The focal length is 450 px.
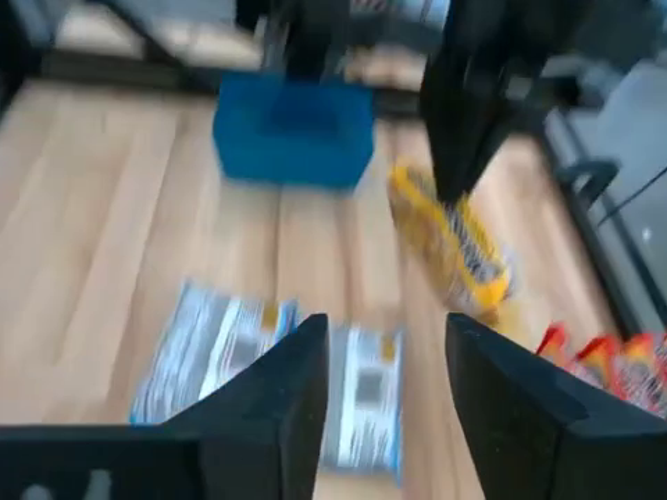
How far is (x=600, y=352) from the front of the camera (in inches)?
14.20

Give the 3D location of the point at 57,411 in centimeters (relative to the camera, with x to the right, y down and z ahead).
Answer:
(-22.5, 13.3, 37.2)

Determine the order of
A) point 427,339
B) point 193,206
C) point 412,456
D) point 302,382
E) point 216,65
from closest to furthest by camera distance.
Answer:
point 302,382, point 412,456, point 427,339, point 193,206, point 216,65

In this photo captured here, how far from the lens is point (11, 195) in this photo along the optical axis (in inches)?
19.24

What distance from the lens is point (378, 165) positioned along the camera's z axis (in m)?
0.605

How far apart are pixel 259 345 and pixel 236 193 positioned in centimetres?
21.8

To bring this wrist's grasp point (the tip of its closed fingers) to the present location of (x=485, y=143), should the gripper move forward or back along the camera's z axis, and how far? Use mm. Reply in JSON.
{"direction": "forward", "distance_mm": 163}

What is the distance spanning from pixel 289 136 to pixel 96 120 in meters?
0.242

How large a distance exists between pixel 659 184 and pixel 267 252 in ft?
7.534

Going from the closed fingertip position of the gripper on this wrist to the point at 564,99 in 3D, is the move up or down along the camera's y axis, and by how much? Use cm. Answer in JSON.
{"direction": "up", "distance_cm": 11.4}

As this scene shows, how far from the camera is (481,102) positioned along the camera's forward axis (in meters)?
0.250

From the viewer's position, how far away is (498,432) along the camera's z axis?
77mm

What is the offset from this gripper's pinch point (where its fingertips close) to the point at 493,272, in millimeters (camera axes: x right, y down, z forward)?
(80, -6, 153)

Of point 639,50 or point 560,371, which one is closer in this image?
point 560,371

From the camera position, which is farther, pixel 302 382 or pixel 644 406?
pixel 644 406

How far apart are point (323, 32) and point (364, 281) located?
1.001ft

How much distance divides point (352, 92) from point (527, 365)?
57.1 cm

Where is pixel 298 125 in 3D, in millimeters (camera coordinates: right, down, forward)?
(-47, -166, 603)

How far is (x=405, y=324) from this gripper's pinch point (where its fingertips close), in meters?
0.371

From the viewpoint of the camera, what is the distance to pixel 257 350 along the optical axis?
1.259ft

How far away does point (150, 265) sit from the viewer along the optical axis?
46.4cm

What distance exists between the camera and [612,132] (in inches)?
90.72

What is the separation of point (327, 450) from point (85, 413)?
0.663 feet

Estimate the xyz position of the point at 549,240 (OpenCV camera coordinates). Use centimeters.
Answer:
(28.1, -1.2, 57.3)

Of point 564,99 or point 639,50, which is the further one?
point 564,99

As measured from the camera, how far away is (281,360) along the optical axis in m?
0.078

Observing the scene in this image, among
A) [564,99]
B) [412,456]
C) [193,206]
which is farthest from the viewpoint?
[193,206]
